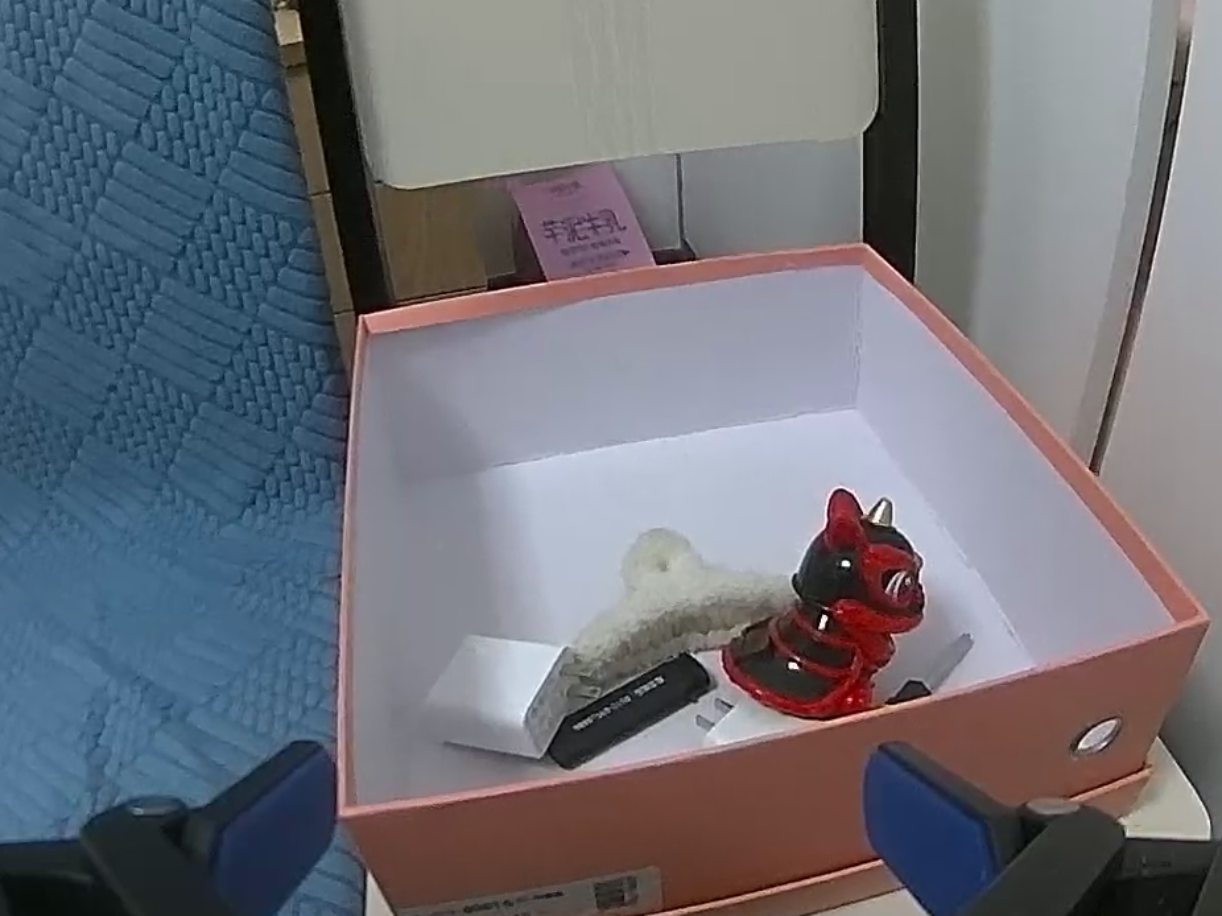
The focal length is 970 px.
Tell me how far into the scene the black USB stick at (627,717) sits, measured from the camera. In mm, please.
440
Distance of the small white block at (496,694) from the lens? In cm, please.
42.3
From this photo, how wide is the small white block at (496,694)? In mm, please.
65
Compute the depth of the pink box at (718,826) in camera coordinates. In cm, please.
31.0
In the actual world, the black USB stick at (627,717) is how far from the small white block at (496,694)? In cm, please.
6.2
